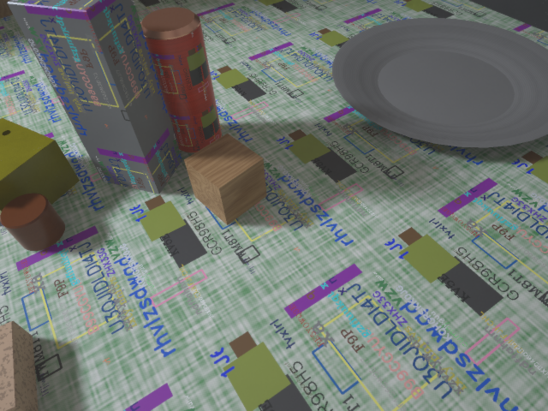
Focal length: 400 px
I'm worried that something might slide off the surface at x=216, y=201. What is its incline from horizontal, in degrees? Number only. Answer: 90
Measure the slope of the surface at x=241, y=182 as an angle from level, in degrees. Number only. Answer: 90
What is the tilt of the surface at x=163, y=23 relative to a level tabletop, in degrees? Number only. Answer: 0
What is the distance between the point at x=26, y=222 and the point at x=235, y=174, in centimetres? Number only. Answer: 18
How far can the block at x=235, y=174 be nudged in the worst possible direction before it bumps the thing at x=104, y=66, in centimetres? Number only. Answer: 4
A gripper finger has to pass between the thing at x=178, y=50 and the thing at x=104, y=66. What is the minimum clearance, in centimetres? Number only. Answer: 1
